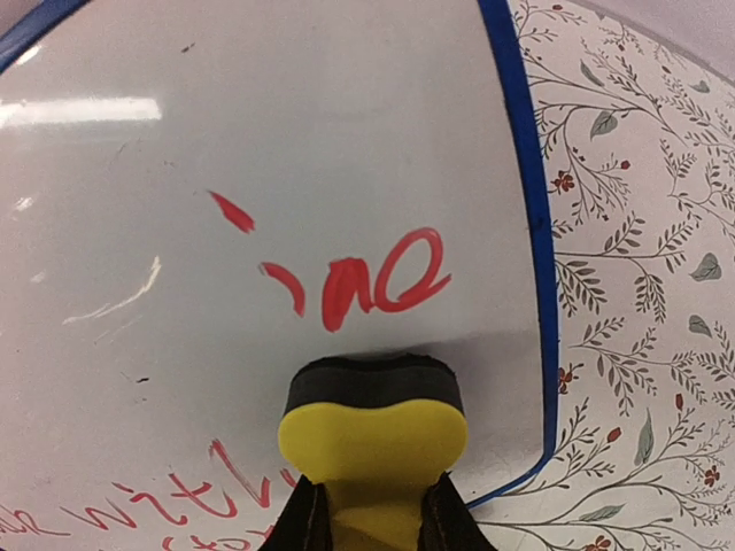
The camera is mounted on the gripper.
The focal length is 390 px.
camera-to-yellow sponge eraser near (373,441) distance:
72mm
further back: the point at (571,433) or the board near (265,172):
The point at (571,433)
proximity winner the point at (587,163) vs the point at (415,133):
The point at (415,133)
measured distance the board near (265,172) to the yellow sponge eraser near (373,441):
54mm
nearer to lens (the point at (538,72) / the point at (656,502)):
The point at (656,502)
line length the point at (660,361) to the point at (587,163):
126mm
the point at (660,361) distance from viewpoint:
178mm
